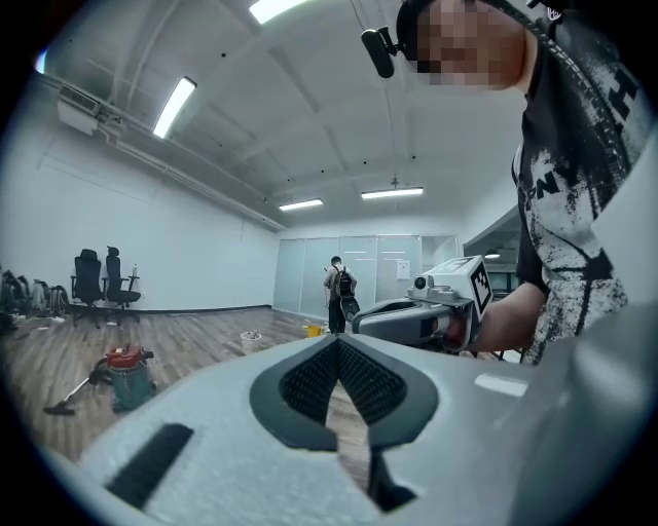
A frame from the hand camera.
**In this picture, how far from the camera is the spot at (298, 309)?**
4.60 m.

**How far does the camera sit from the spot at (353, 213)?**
4.40 m.

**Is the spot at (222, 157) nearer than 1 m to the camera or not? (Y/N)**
N.

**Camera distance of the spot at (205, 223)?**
3.09 m.

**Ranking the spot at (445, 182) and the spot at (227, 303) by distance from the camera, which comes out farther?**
The spot at (227, 303).

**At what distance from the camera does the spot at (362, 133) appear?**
2.43 m.

